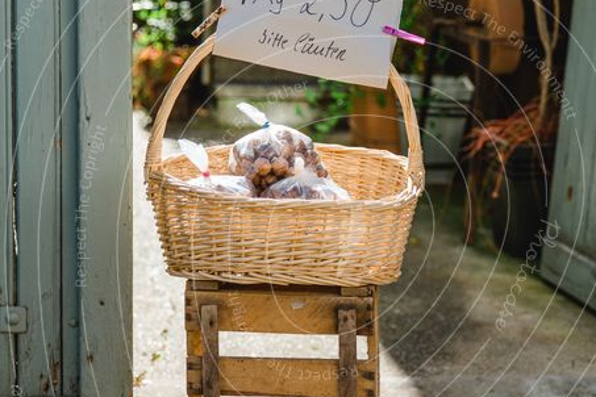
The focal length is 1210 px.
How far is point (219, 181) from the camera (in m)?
2.527
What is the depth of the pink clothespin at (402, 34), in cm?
261.7
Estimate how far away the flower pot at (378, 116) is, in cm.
634.8
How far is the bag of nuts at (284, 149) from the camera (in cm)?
257.0
